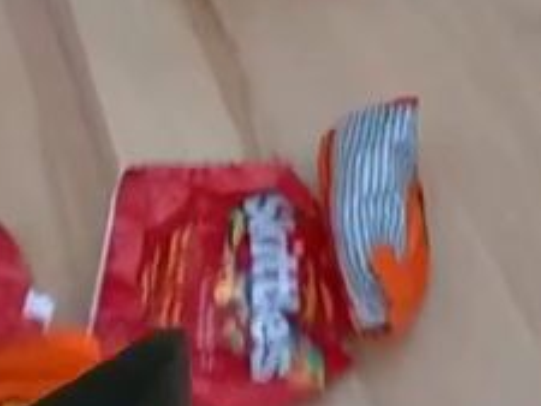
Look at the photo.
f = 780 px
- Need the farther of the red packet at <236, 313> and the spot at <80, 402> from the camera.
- The more distant is the red packet at <236, 313>.
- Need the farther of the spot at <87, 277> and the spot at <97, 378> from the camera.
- The more distant is the spot at <87, 277>.
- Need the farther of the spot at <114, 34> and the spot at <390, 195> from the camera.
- The more distant is the spot at <114, 34>.
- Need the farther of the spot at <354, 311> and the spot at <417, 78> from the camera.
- The more distant is the spot at <417, 78>.
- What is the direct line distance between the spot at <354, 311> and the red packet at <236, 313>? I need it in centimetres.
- Around 3.1 cm, point to point.
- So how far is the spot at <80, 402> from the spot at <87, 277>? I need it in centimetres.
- About 14.8 cm, straight-line.
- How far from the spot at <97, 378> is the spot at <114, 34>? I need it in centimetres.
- It comes to 19.5 cm.
